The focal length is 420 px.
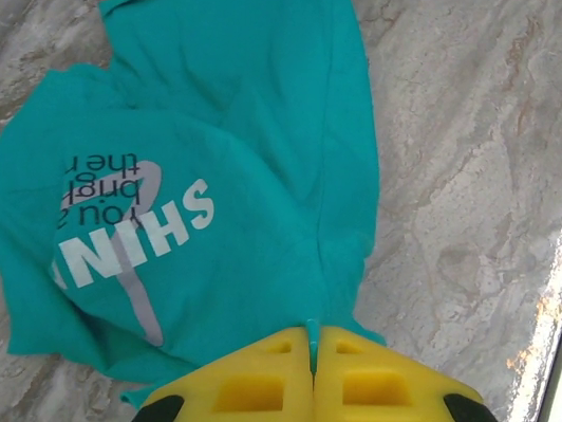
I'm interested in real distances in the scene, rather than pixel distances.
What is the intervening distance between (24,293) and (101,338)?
0.213 ft

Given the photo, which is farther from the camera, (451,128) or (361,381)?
(451,128)

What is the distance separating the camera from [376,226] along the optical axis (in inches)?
12.03

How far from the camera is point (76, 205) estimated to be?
11.67 inches

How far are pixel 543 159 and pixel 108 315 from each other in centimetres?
32.9

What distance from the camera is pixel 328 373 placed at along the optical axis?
70 millimetres

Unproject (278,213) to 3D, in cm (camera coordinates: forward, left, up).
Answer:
(27.4, 0.1, -0.1)

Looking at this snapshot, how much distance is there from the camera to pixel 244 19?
35.6cm

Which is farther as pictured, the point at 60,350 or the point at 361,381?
the point at 60,350

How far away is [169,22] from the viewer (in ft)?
1.220

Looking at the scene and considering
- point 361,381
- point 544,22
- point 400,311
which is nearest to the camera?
point 361,381

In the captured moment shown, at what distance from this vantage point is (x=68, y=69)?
0.389 metres

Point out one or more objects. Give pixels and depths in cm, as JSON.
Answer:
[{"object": "fabric", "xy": [312, 334], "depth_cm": 8.6}]

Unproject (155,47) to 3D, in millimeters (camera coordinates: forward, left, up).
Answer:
(371, 112, 147)

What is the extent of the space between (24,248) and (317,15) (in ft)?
0.944

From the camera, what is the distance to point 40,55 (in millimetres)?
433

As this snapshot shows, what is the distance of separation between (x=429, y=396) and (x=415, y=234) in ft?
0.814

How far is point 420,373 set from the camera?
0.225ft
